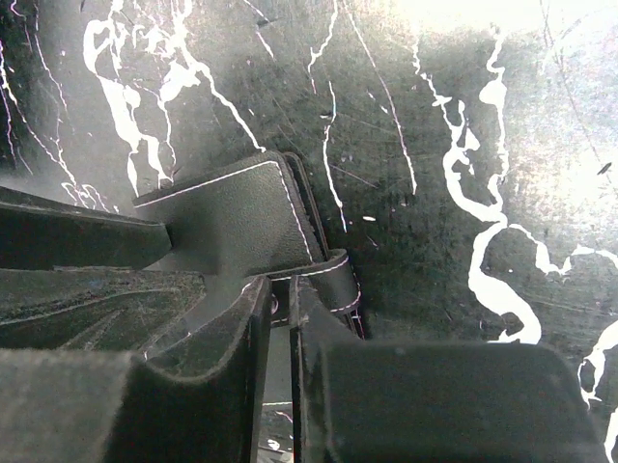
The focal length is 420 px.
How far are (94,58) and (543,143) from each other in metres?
0.17

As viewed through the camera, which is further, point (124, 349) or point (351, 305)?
point (351, 305)

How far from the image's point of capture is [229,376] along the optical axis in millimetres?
70

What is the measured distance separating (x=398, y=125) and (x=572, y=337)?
9.6cm

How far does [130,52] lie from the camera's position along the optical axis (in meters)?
0.16

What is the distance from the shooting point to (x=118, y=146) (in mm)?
181

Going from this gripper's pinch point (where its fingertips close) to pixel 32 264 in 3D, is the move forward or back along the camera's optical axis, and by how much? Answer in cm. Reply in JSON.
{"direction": "back", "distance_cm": 2.0}

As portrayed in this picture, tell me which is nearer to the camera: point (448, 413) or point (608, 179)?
point (448, 413)

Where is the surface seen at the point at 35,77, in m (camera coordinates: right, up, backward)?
(-0.121, 0.068, -0.181)

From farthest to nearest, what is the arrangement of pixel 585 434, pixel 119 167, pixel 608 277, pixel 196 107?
pixel 119 167 > pixel 196 107 > pixel 608 277 > pixel 585 434

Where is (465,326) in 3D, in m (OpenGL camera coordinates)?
(0.060, -0.036, -0.160)

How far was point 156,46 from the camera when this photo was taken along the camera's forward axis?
0.516 ft

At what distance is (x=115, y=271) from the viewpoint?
0.391ft

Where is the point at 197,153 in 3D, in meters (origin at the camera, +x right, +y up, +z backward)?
(-0.045, 0.032, -0.169)

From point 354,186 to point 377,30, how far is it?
52mm

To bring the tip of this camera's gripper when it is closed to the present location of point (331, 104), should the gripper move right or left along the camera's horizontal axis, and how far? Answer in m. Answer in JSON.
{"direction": "right", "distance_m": 0.019}

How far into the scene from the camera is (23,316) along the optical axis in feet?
0.29

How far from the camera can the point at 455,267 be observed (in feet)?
0.50

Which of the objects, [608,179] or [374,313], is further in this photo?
[374,313]

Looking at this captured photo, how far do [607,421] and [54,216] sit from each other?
206 mm

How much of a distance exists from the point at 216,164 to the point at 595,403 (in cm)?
17.0

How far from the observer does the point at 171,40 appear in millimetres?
154

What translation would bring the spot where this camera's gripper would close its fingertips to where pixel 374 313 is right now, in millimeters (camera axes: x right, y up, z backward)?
(37, -14, -22)

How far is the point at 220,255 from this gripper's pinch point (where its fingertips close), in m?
0.03

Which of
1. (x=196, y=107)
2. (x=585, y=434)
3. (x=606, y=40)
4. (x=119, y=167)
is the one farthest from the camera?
(x=119, y=167)

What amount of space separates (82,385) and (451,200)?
132mm

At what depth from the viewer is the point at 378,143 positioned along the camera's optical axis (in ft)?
0.47
